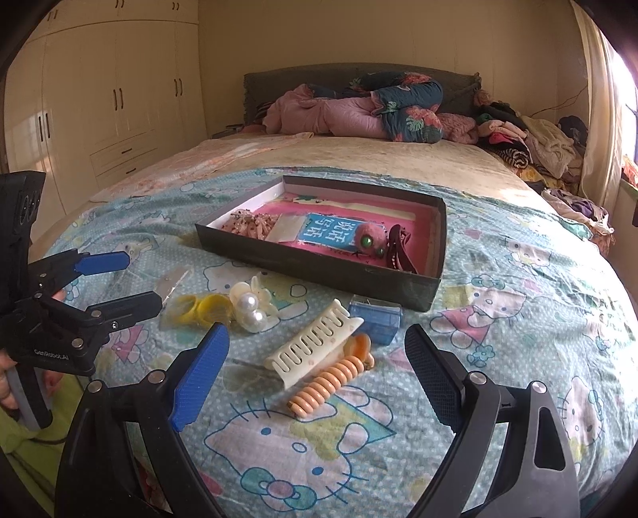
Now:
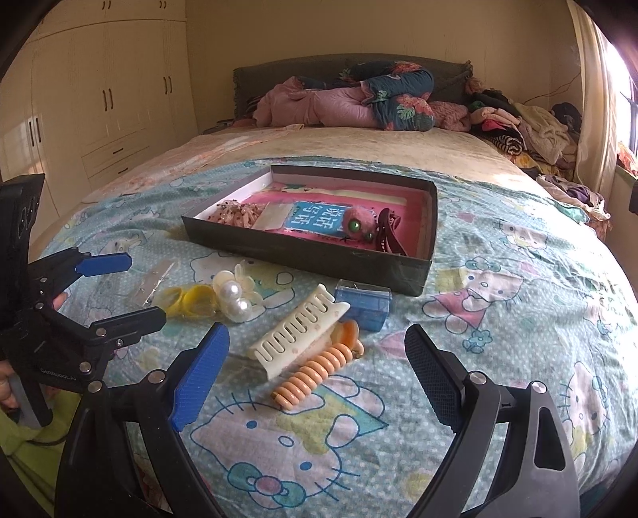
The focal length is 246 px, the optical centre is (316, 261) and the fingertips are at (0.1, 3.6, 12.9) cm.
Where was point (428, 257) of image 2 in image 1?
[436, 275]
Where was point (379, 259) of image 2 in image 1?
[390, 276]
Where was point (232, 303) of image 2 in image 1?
[248, 314]
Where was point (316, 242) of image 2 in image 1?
[329, 257]
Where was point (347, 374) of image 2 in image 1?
[358, 385]
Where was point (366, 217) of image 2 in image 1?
[378, 233]
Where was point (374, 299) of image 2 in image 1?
[386, 315]
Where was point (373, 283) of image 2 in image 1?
[385, 299]
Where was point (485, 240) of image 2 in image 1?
[491, 258]
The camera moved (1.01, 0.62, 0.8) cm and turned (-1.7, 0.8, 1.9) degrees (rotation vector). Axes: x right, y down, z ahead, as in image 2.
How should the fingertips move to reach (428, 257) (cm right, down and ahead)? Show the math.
Same point in image 1: (436, 275)
Lens distortion: small
With the camera's turn undone = (436, 275) rotated by (1.7, -0.8, -1.9) degrees = (432, 264)
Shift in y = 264 - 257 = 7 px, too small to triangulate
Depth by eye ≈ 20.4 cm
Right of the camera ≈ 10.0 cm
Down from the camera ≈ -0.4 cm
From the fingertips = (right, down, depth) - fingertips = (10.0, -0.4, 20.4) - (0.1, 3.6, 12.9) = (9.9, -4.0, 7.5) cm
Between the fingers? no
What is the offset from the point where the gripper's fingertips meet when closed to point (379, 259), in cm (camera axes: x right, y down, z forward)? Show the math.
Same point in image 1: (390, 276)
Lens distortion: small
With the camera's turn undone = (390, 276) rotated by (1.7, -0.8, -1.9) degrees = (387, 266)
Shift in x = 387 - 379 = 8 px, too small to triangulate
Depth by eye ≈ 19.8 cm
Right of the camera = (x - centre x) * depth / focal length = (379 - 316) * 19.8 / 246 = 5.1 cm
Down from the camera = (y - centre y) * depth / focal length = (259 - 261) * 19.8 / 246 = -0.2 cm
From the fingertips = (right, down, depth) - fingertips = (5.1, -0.2, 19.8) - (0.1, 3.6, 12.9) = (5.0, -3.8, 6.9) cm
Between the fingers? no
